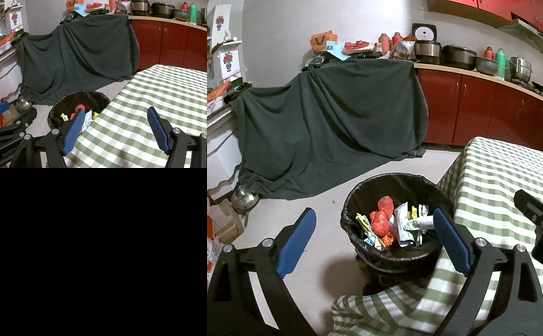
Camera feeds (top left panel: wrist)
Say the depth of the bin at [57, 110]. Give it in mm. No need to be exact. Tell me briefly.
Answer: Depth: 368 millimetres.
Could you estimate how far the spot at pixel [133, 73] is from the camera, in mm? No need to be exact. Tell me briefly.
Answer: Roughly 1383 millimetres from the viewpoint.
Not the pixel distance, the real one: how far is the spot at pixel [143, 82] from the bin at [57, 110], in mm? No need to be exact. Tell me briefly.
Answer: They're about 323 millimetres apart.
